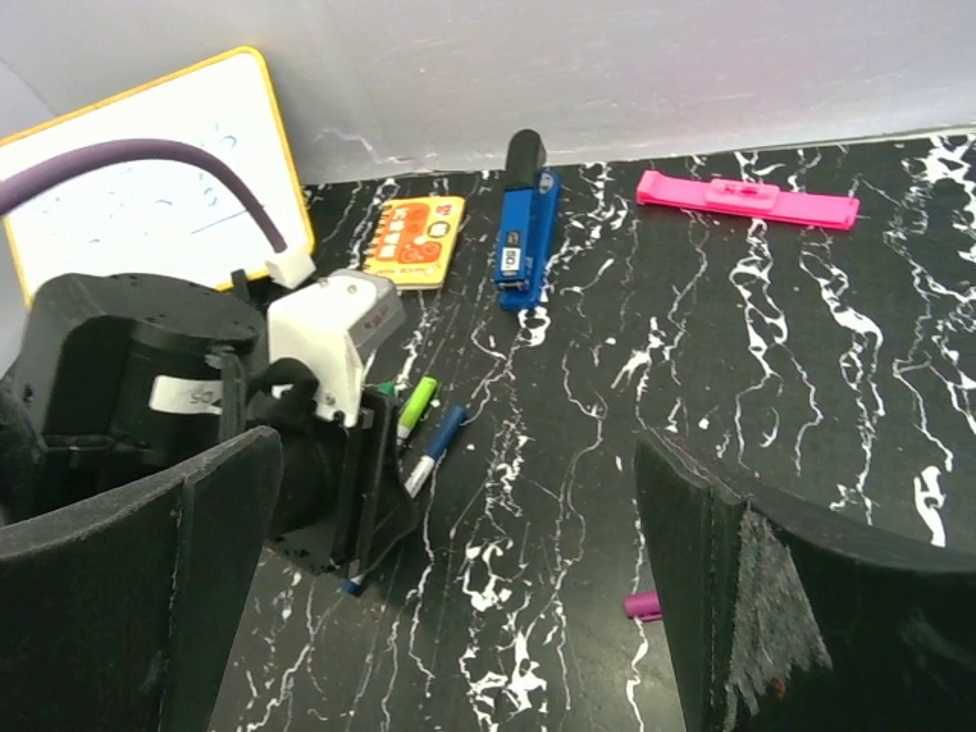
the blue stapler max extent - 15.0 centimeters
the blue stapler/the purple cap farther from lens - The blue stapler
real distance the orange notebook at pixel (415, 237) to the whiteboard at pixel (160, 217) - 24.7 centimeters
